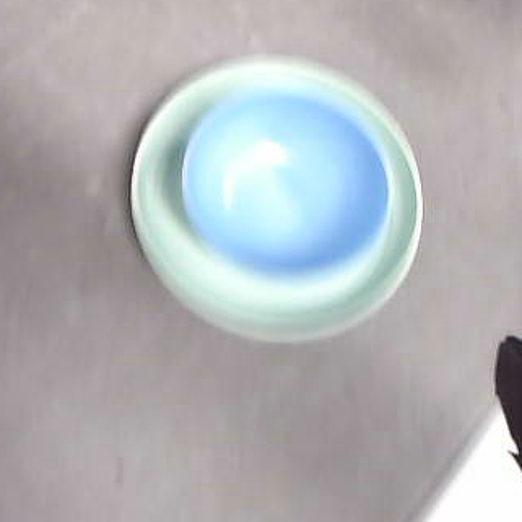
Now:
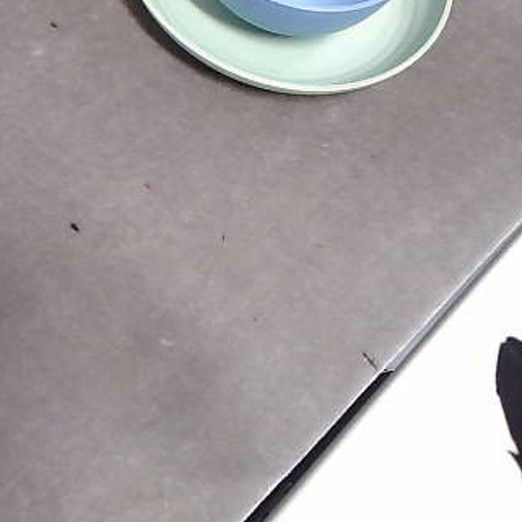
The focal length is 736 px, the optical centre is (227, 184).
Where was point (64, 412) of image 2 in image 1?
out of view
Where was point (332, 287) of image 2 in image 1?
[335, 501]
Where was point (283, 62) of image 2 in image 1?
[281, 294]
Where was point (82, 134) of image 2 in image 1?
[120, 388]
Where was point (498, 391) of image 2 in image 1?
on the gripper
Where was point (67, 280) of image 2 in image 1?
out of view
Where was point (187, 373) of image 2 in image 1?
out of view
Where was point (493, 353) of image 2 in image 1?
out of view
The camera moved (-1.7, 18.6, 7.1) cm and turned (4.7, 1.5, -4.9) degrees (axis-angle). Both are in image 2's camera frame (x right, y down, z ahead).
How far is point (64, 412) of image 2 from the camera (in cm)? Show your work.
Match in image 1: out of view, so can't triangulate
Depth by eye: about 32.5 cm
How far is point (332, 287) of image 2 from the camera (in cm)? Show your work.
Match in image 1: (335, 501)
Lens distortion: small
With the camera's turn undone = (335, 501) rotated by (-4.7, -1.5, 4.9) degrees = (288, 582)
Shift in y = 582 - 287 = 295 px
Pixels from centre = 582 - 184 = 398 px
Depth = (focal length * move down - pixels from centre * move ahead) / shift = (736 * 18.6 - 398 * 7.1) / 295 = (13689.6 - 2825.8) / 295 = 10863.8 / 295 = 36.8 cm
